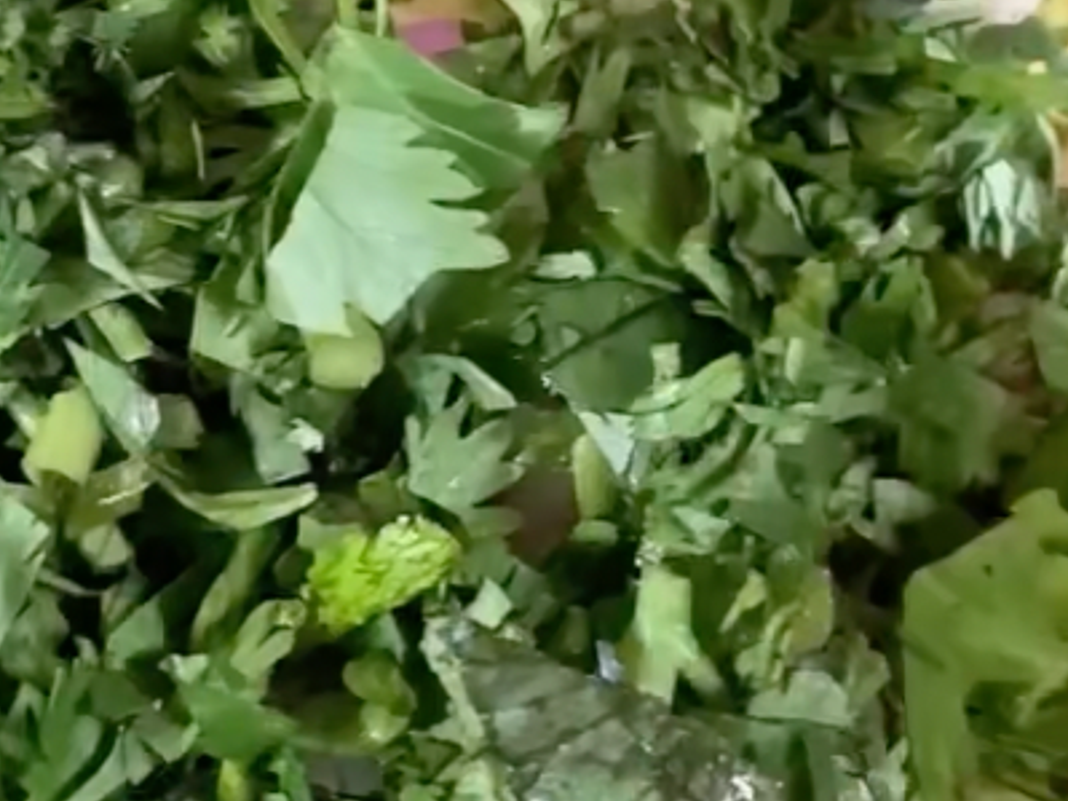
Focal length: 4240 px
What gripper opening do I need for the cilantro leaf at x=394, y=186 in centimeters? approximately 1.5cm
